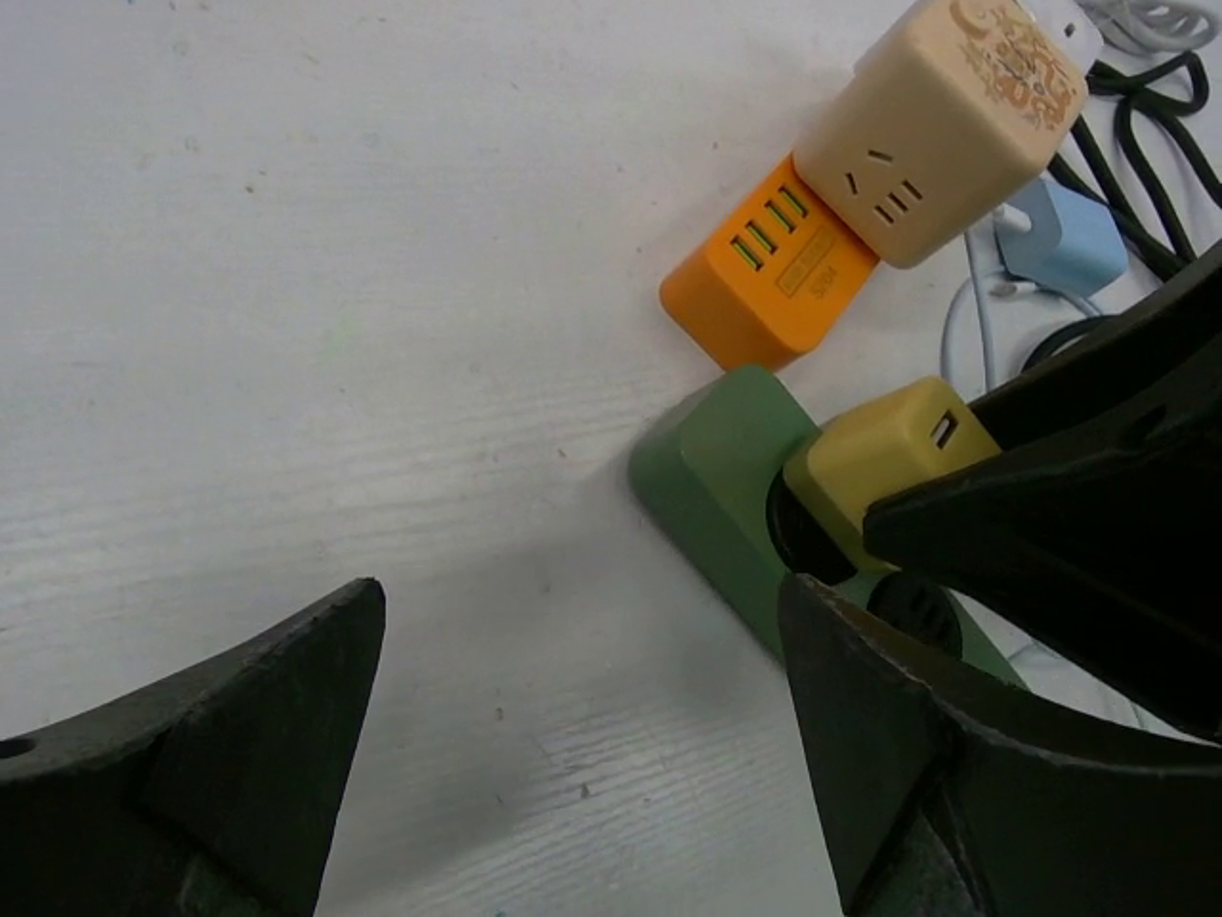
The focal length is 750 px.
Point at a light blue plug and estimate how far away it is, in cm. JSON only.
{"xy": [1072, 249], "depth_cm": 30.7}
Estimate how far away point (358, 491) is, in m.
0.198
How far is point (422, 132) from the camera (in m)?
0.231
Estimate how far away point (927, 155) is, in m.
0.213
